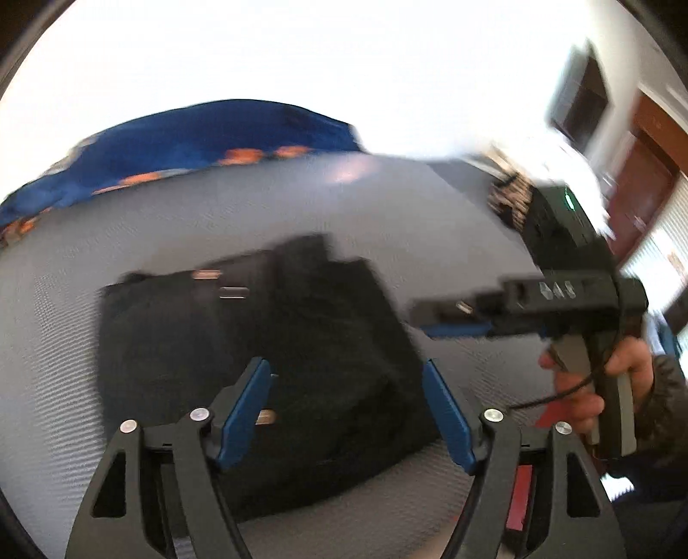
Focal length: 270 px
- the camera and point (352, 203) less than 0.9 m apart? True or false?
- true
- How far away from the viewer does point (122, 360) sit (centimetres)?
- Roughly 16.8 cm from the viewpoint.
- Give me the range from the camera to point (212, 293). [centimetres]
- It's about 24.0 cm away.
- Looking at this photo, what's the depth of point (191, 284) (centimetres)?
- Roughly 23.7 cm from the viewpoint.
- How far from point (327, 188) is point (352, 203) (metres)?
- The distance is about 0.053 m.
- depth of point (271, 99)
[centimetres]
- It's about 40.4 cm away.
